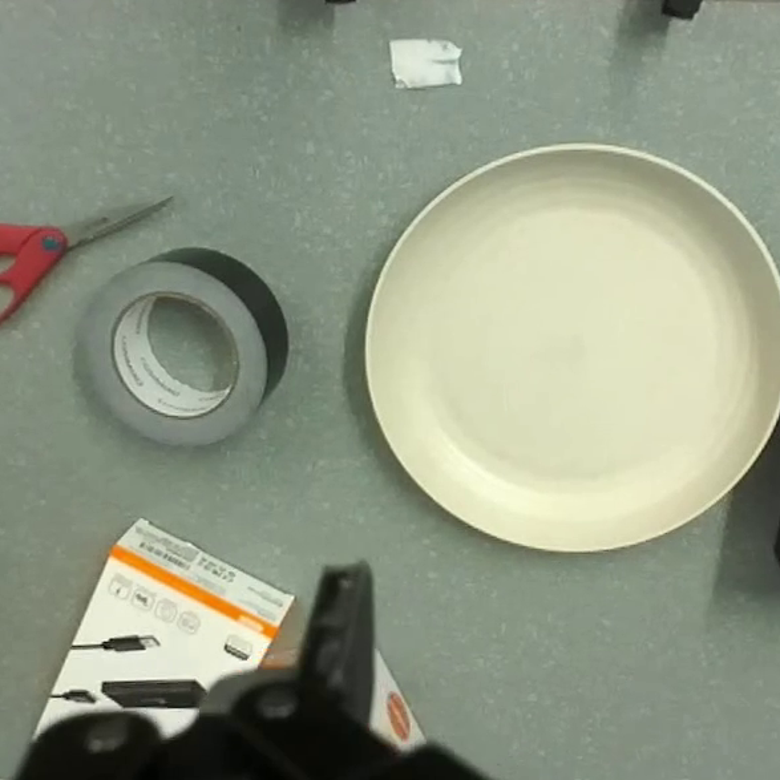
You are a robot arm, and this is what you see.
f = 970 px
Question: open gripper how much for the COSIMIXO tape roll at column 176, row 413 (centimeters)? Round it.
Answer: About 11 cm, judging by the image.

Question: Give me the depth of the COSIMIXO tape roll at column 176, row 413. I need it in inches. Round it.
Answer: The depth is 24 in.

